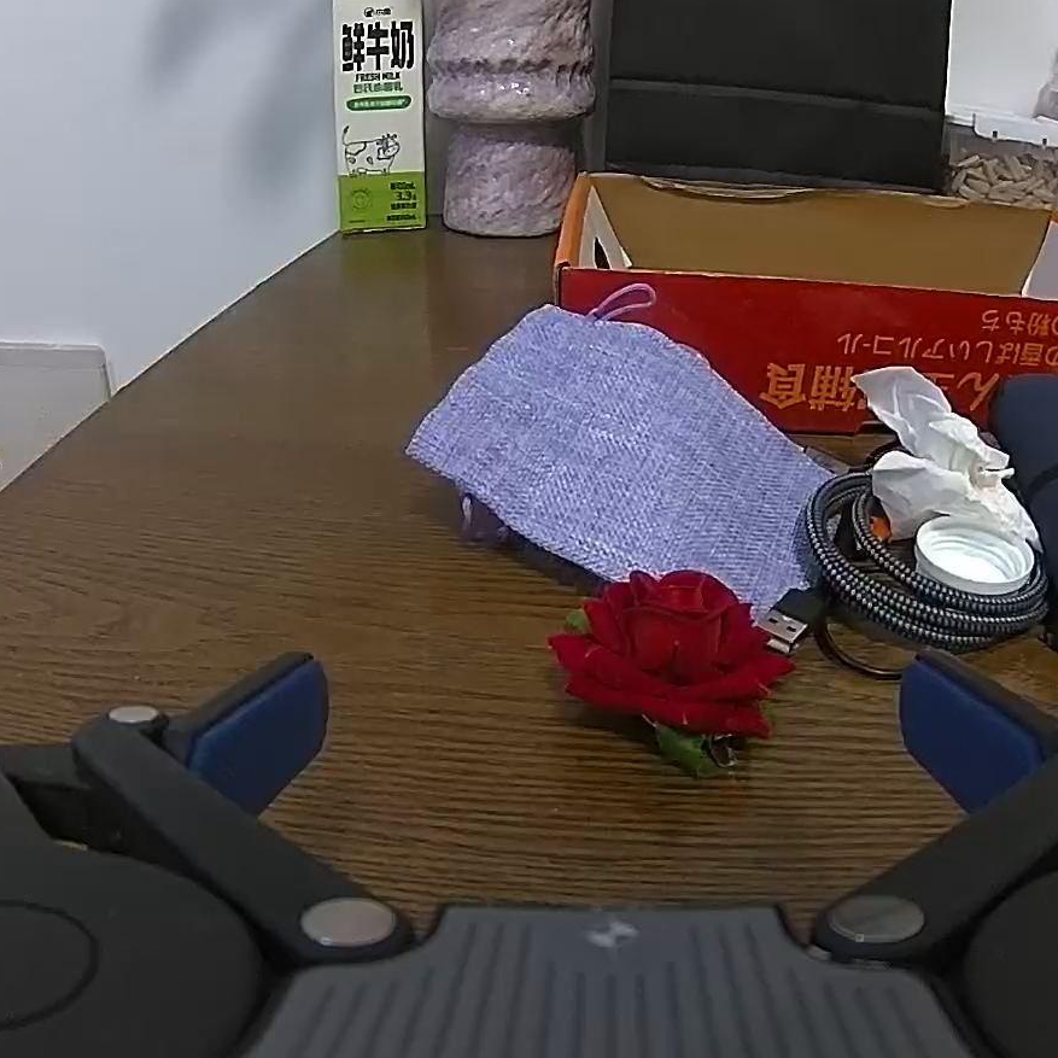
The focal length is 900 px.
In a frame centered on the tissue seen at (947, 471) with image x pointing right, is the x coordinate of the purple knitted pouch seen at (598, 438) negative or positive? negative
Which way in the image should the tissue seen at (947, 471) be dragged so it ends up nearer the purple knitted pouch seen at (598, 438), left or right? left
